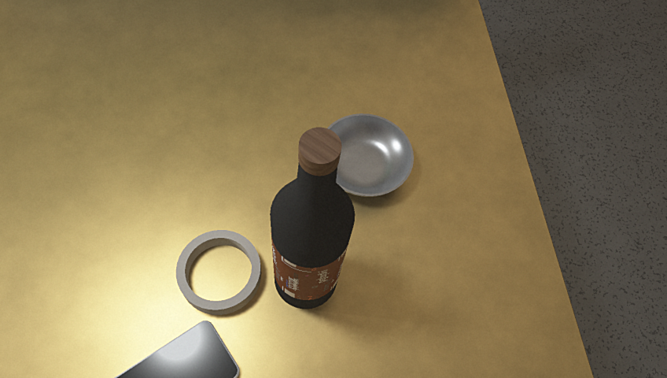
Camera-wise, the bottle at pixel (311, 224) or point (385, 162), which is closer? the bottle at pixel (311, 224)
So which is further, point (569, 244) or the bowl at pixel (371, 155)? point (569, 244)
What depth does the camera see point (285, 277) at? 20.7 inches
